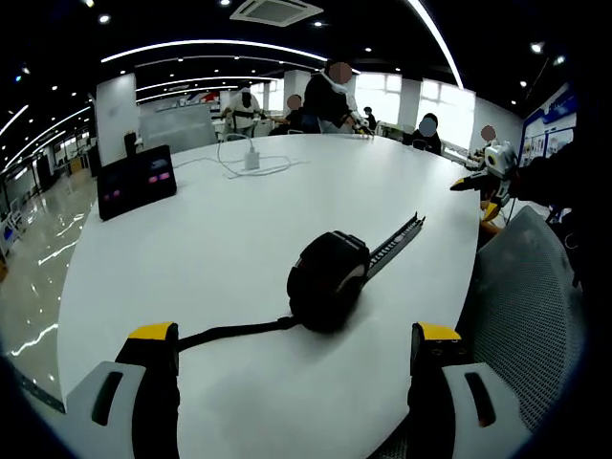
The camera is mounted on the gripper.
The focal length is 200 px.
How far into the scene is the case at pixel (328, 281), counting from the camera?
Maybe 15.8 centimetres.
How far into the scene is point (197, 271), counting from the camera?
Maybe 24.8 centimetres.
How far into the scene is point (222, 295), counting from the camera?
Maybe 22.0 centimetres.
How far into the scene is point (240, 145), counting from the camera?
Maybe 93.9 centimetres.
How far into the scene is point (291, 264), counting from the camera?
Maybe 27.5 centimetres.
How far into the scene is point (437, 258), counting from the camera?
Maybe 29.4 centimetres.
